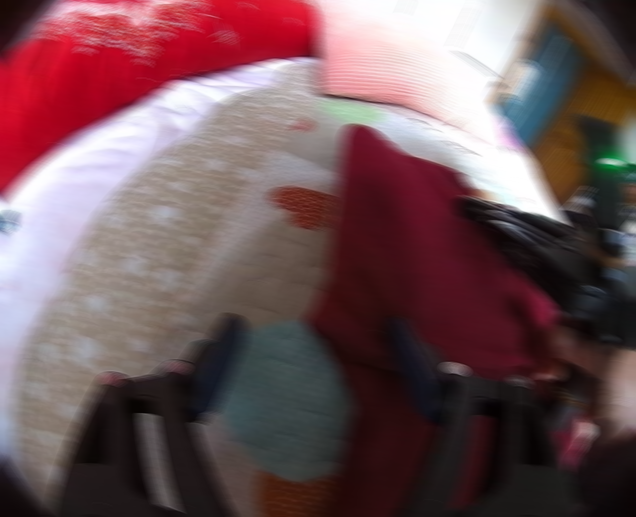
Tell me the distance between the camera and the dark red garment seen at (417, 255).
5.6 inches
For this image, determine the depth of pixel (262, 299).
5.1 inches
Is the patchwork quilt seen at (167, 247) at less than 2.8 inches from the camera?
no
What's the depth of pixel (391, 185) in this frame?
6.1 inches
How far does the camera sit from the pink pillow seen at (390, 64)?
9.7 inches
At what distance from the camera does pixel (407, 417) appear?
4.0 inches
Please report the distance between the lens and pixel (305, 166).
7.6 inches
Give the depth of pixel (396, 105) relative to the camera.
12.9 inches
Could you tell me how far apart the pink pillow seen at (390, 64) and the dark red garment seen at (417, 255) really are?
11.6 inches
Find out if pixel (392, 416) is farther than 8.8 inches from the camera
no
